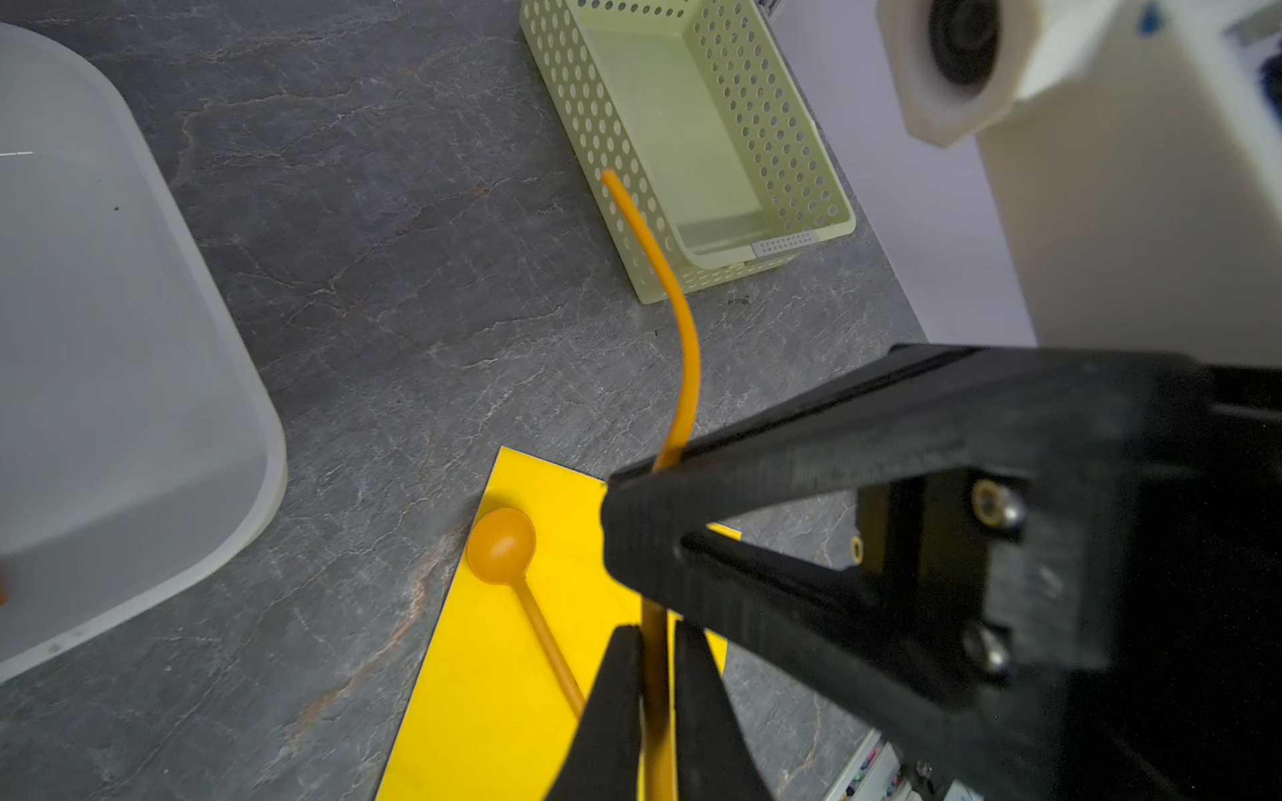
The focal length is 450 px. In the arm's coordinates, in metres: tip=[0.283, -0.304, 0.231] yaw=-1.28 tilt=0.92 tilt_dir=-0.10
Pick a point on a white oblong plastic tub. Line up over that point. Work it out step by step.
White oblong plastic tub: pixel (140, 424)
Going straight down, the gripper lands at: (486, 606)
Offset right in the image ≈ -0.174 m
Offset up in the image ≈ 0.082 m
Image right, in the arm's axes = (cos(yaw), sin(yaw)) = (cos(-1.28), sin(-1.28)) = (0.287, -0.958)
Image up, in the arm's axes = (-sin(yaw), cos(yaw)) = (0.958, 0.287)
Move = offset right × image right + offset up × image up = -0.174 × (0.287, -0.958) + 0.082 × (0.958, 0.287) = (0.029, 0.190) m
New position = tip + move = (0.283, -0.304) + (0.029, 0.190) = (0.312, -0.114) m
Length of the move = √(0.029² + 0.190²) = 0.192 m
Lined up to begin with (within 0.02 m)? 0.192 ≥ 0.02, so no
